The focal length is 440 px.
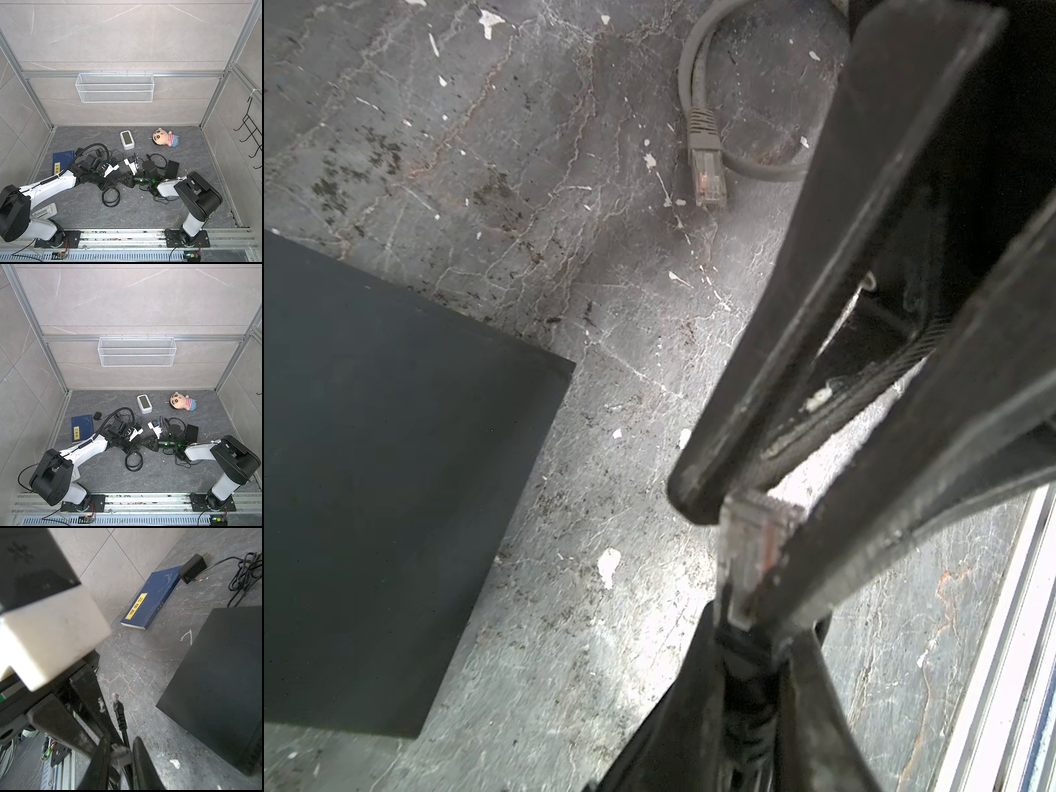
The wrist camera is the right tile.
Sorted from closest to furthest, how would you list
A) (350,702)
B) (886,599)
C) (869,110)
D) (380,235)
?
(869,110), (350,702), (380,235), (886,599)

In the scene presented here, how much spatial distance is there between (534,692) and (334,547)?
76 mm

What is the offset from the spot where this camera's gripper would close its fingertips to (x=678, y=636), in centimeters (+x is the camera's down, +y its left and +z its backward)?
(4.1, 1.0, -8.5)

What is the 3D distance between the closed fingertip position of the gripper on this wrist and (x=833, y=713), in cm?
3.9

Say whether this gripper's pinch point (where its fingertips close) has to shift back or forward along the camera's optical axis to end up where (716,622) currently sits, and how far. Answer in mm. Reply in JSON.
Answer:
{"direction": "back", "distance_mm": 20}

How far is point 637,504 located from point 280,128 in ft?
0.529

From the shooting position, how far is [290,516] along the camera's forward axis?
135 millimetres

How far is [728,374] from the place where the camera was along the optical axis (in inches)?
2.55

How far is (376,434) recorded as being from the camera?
140mm

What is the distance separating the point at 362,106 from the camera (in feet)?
0.557

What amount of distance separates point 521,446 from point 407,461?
1.10 inches

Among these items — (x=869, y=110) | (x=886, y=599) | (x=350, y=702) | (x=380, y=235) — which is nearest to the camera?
(x=869, y=110)

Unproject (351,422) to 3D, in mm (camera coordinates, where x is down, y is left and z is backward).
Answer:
(6, 79, -139)

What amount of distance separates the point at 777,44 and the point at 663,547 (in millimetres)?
236

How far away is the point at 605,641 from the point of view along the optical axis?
173mm

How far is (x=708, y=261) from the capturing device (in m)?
0.196

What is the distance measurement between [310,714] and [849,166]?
6.59 inches

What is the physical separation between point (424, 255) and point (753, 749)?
0.167 metres

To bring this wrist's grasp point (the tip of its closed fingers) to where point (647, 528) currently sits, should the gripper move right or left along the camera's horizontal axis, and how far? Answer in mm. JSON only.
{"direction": "left", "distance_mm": 23}

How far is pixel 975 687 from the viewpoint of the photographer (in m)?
0.213

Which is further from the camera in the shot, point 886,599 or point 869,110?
point 886,599

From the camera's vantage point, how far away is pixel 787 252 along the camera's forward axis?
61 millimetres

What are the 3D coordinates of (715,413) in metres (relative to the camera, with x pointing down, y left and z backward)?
(0.002, -0.009, -0.066)

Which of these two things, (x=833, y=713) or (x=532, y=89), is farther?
(x=532, y=89)

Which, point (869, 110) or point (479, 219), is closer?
point (869, 110)

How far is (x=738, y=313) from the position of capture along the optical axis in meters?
0.197

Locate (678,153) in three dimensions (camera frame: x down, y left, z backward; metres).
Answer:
(-0.102, -0.010, -0.197)
